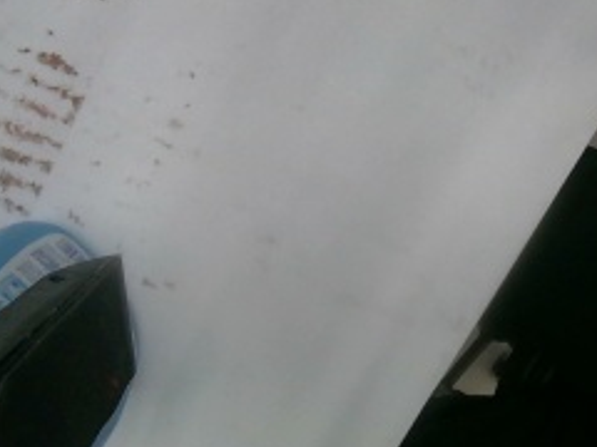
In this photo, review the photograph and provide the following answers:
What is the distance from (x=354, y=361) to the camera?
0.899 ft

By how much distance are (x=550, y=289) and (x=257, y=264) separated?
26.3 cm

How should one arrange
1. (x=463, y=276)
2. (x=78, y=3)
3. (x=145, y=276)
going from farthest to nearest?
1. (x=463, y=276)
2. (x=145, y=276)
3. (x=78, y=3)

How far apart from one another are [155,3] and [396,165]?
0.127 m

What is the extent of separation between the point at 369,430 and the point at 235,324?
9.5 cm

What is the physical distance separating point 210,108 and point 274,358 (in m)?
0.125

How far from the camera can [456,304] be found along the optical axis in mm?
276

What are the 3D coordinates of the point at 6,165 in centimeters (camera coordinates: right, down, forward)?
(-12.4, -2.5, 23.3)

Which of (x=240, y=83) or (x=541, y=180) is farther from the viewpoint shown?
(x=541, y=180)

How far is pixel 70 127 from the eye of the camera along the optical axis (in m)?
0.234

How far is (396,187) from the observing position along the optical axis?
0.259 m

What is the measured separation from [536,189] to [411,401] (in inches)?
5.02

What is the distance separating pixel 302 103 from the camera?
0.246m

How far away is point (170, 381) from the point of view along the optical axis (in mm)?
263

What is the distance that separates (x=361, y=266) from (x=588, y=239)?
22.7 centimetres

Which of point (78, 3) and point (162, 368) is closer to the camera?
point (78, 3)

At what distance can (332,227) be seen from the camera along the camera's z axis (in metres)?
0.259

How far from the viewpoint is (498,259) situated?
0.899ft

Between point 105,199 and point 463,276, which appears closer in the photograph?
point 105,199

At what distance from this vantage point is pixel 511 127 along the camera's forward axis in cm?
26.2

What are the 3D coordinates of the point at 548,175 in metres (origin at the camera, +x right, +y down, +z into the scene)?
(0.126, -0.024, 0.269)

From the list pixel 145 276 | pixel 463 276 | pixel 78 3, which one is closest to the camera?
pixel 78 3

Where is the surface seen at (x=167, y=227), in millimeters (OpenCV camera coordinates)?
(-59, 2, 248)
